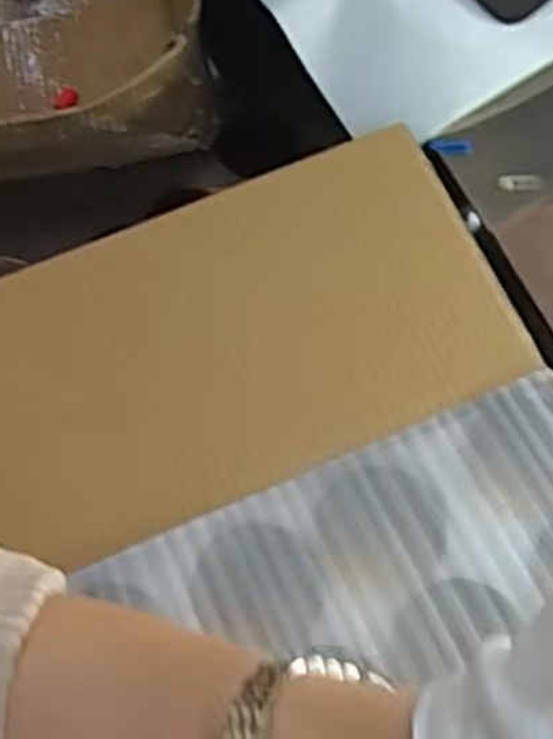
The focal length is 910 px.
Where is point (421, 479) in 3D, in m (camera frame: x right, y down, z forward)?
(0.074, 0.056, 0.486)

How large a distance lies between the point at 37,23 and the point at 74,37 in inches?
1.61

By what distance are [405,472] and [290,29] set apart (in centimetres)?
28.4

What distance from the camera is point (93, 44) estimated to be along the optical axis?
2.365ft

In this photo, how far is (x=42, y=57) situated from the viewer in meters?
0.725

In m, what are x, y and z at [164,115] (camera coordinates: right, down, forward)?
(-0.082, -0.184, 0.645)

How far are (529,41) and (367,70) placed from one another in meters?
0.104

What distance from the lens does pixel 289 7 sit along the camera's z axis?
56.3 cm

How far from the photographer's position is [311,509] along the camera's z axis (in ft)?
1.576

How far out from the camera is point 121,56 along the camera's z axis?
710 millimetres

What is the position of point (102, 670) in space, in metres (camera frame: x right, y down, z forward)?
(-0.054, 0.092, 0.285)

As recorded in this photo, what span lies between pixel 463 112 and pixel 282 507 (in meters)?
0.271

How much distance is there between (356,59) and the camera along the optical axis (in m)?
0.568

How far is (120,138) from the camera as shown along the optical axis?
25.61 inches

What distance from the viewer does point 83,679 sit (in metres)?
0.286

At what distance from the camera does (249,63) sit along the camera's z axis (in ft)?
2.469
